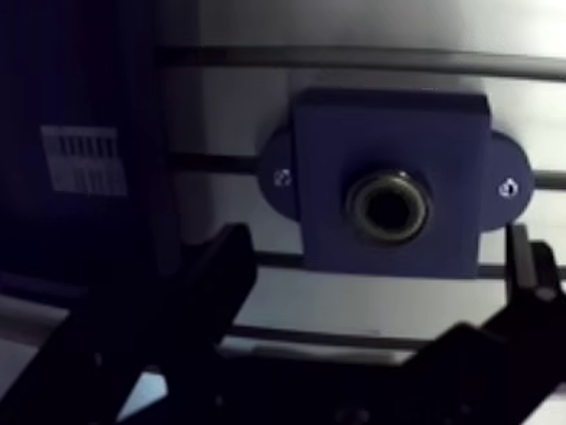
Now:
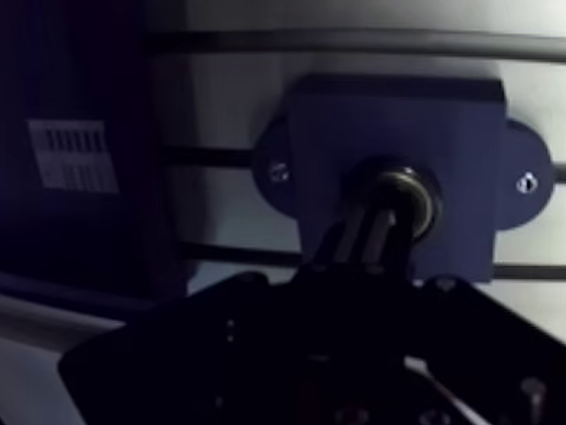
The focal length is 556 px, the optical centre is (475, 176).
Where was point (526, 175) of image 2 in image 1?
[508, 181]
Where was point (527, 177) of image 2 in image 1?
[509, 182]
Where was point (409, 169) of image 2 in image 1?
[403, 173]
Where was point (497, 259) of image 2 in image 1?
[481, 259]
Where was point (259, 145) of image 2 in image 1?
[264, 152]
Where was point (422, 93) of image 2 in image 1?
[415, 106]
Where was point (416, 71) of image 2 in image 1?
[409, 86]
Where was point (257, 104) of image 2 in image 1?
[263, 115]
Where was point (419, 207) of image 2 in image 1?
[411, 208]
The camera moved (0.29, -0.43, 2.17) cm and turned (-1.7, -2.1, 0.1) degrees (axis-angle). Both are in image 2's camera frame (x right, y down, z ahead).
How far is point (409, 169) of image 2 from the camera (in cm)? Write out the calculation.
In image 1: (403, 173)
Lens distortion: small
Without the rotation = (403, 173) rotated by (1.7, 2.1, -0.1) degrees = (424, 157)
Disparity in x = 424 - 409 = 15 px
Pixels from centre = 424 - 475 = -51 px
Depth = (focal length * move right - pixels from centre * move ahead) / disparity = (556 * 0.29 - (-51) * 2.17) / 15 = (161.24 - (-110.67)) / 15 = 271.91 / 15 = 18.1 cm
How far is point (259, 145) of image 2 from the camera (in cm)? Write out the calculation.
In image 1: (264, 152)
Lens distortion: too large to triangulate
Depth by eye ~ 20.3 cm
